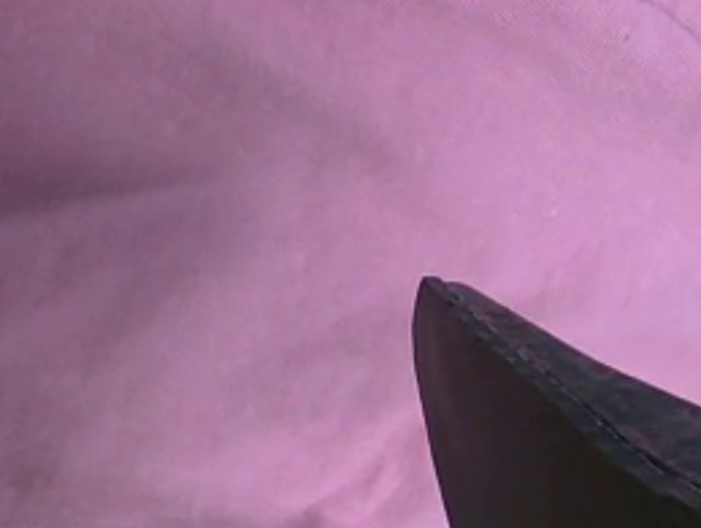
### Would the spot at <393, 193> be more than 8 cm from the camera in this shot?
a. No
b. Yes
b. Yes

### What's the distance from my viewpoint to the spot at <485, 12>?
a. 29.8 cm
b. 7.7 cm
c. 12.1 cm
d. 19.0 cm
d. 19.0 cm

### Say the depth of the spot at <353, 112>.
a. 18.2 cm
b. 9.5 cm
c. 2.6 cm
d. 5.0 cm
a. 18.2 cm

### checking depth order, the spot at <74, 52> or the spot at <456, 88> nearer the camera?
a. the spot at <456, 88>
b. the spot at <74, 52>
b. the spot at <74, 52>

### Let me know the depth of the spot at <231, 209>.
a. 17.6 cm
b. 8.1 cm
a. 17.6 cm

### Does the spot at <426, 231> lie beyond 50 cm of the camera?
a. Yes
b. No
b. No

